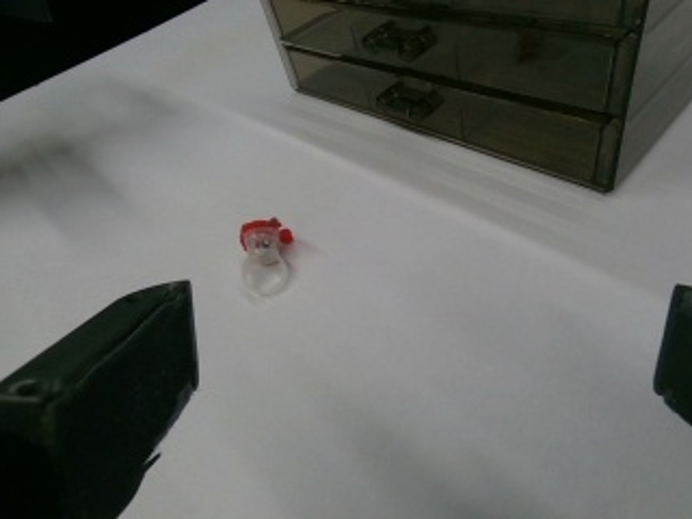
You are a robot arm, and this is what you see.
1. How much farther into the scene does the spot at (213, 117) lie than the spot at (206, 284), in centimetres? A rough figure will do.
12
2. what's the real distance the spot at (228, 414) to the spot at (398, 264)
(Unit: centimetres) A rough figure will do.
9
3. At what distance from the camera does the spot at (398, 264) appear, in centimetres? A rough figure will do.
21
4. Please tell me whether the spot at (184, 191) or the spot at (463, 498) is farther from the camera.
spot at (184, 191)
5. Give the 3D distance separating the spot at (522, 437) and the spot at (213, 117). (Unit: centimetres) A rough figure will do.
31
6. Which of these two is further from the camera: the spot at (522, 437), the spot at (228, 414)?
spot at (228, 414)
7. Compute the norm of the vector from the spot at (184, 191) to the spot at (463, 498). (Unit: centimetres) A rough figure will do.
24
